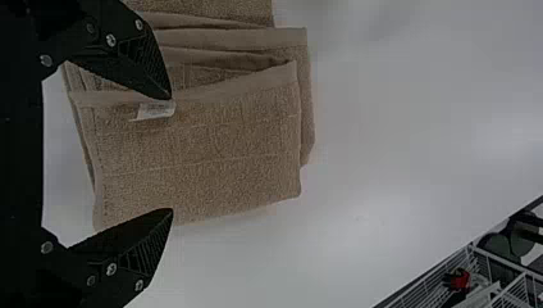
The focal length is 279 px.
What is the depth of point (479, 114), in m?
0.399
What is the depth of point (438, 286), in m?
1.473
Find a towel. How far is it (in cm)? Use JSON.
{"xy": [212, 148], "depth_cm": 24.2}
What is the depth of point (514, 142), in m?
0.436
